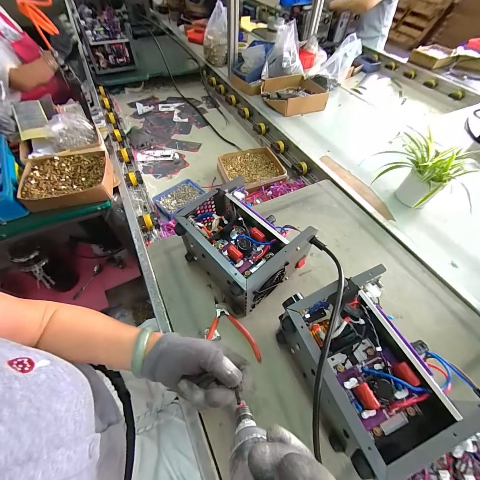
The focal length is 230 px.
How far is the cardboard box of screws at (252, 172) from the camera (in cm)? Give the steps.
Opposite edges: (219, 177), (280, 161)
Actual size ~ 22.9 cm
Size in pixels = sqrt((280 - 219)**2 + (177 - 161)**2) = 63 px
Depth = focal length * actual size / size in pixels = 230 * 22.9 / 63 = 83.6 cm
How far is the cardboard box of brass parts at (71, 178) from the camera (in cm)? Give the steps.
Opposite edges: (18, 188), (114, 175)
Actual size ~ 28.3 cm
Size in pixels = sqrt((114 - 18)**2 + (188 - 175)**2) = 97 px
Depth = focal length * actual size / size in pixels = 230 * 28.3 / 97 = 67.1 cm
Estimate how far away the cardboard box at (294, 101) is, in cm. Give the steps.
Opposite edges: (263, 100), (327, 91)
Actual size ~ 29.4 cm
Size in pixels = sqrt((327 - 263)**2 + (100 - 91)**2) = 65 px
Depth = focal length * actual size / size in pixels = 230 * 29.4 / 65 = 104.0 cm
